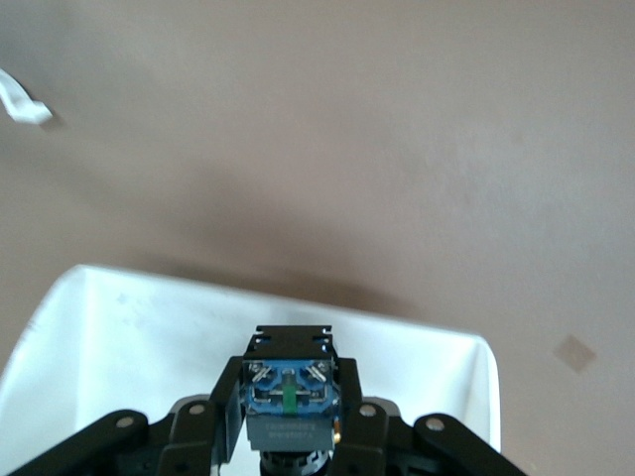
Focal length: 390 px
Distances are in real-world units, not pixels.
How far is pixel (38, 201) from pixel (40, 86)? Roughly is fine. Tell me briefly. About 123mm apart.
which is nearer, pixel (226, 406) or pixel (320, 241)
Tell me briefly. Pixel (226, 406) is in front.
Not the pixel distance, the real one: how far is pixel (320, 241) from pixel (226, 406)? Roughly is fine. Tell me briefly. Approximately 256mm.
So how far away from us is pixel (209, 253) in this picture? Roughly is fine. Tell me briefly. 393mm.
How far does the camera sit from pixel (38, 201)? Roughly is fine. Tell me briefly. Its depth is about 420mm.
